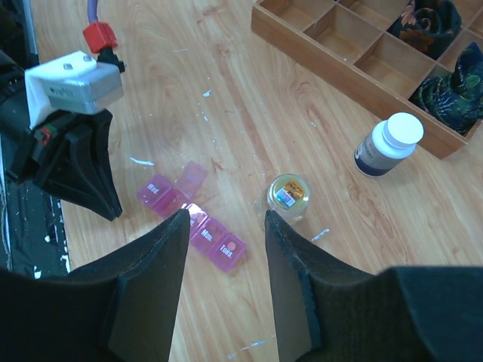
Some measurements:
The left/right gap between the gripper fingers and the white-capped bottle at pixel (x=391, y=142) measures 17 centimetres right.
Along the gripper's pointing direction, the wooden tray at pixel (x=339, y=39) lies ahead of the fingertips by 39 centimetres.
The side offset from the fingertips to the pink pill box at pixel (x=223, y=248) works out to 1 centimetre left.
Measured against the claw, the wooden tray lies right.
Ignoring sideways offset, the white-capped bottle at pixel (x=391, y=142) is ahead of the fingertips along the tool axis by 16 centimetres.
